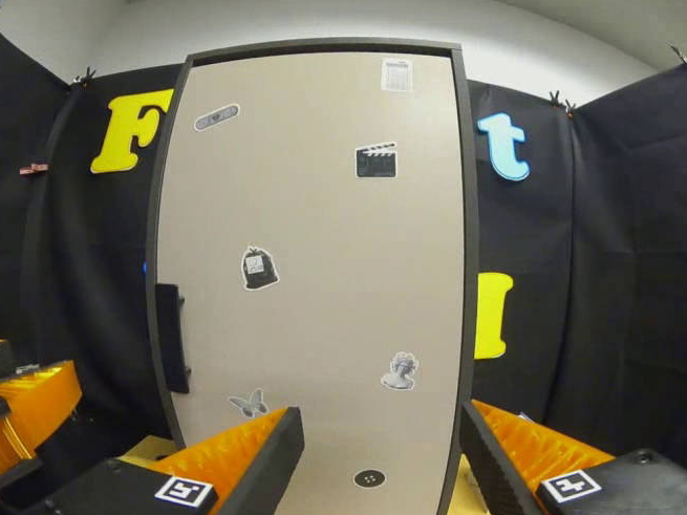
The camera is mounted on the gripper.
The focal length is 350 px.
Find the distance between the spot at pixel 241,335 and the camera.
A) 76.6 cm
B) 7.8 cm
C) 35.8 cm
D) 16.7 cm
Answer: C
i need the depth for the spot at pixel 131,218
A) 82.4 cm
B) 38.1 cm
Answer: A
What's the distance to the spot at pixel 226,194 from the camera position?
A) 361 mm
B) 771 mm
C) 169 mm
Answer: A
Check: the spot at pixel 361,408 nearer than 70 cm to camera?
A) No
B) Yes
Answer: B
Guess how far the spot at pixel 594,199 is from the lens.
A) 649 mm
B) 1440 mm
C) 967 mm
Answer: C
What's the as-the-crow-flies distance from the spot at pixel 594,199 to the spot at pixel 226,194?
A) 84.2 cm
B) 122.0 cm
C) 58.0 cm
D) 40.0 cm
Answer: B
